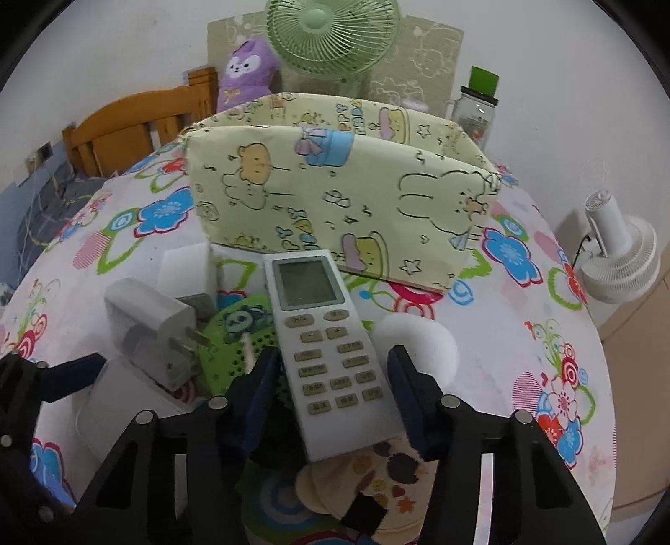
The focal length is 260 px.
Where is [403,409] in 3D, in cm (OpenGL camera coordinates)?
(2.7, -4.7, -8.8)

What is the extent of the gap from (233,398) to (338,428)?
0.043m

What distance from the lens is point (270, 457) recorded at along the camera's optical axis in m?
0.098

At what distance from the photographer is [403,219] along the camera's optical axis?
13.7 cm

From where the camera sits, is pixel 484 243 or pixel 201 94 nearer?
pixel 484 243

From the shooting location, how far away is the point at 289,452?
10.1 centimetres

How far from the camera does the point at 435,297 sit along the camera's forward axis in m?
0.180

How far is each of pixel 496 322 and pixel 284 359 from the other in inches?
6.14

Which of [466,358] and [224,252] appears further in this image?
[224,252]

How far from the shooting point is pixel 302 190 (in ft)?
0.451

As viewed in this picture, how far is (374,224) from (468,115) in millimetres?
380

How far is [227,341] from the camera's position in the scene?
137mm

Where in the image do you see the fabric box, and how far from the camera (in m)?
(339, 196), 0.137 m

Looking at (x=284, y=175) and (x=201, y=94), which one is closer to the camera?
(x=284, y=175)

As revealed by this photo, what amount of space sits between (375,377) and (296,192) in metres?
0.107

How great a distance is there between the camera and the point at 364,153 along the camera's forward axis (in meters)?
0.113

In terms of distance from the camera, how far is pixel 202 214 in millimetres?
170

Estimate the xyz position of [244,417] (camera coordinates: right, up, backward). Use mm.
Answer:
(-29, -42, -73)
